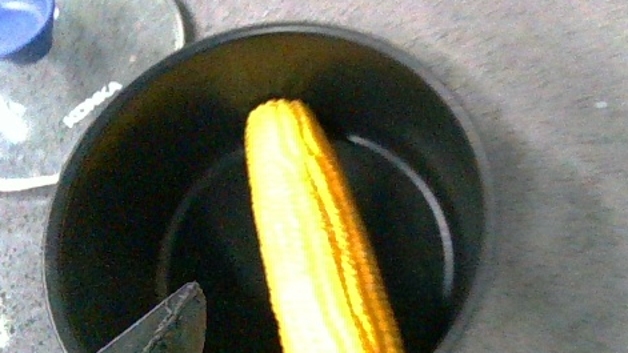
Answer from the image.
Operator: Suppose the lid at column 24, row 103 got nudged directly toward the corn. Would it move to the left or right in the image?
Robot: Right.
Operator: If a cursor that belongs on the lid sat on the corn instead, which way would it be off, left or right?
Robot: Right.
